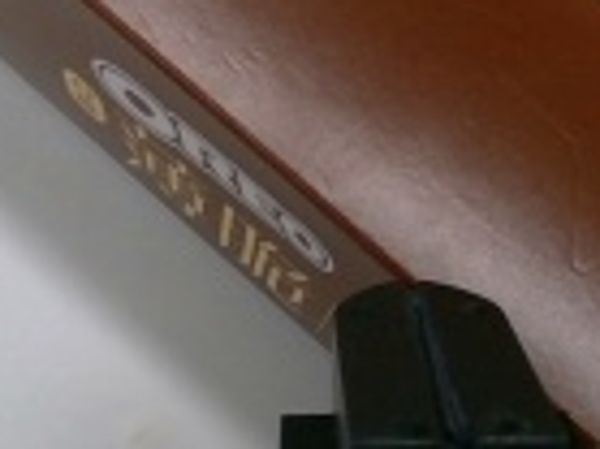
The estimated depth of the point at (300, 118) from the camera is 114 millimeters.
Along the camera's viewing axis, the point at (10, 438) is 153 millimeters out.
Relative to the camera, the point at (433, 127) sits at a depth of 115 millimeters.
The range from the camera to the point at (468, 226) is 103 millimeters.
Of the two, the point at (75, 230) and the point at (308, 58), the one nearest the camera is the point at (308, 58).
Measured from the camera, the point at (425, 261) is 94 millimeters away.
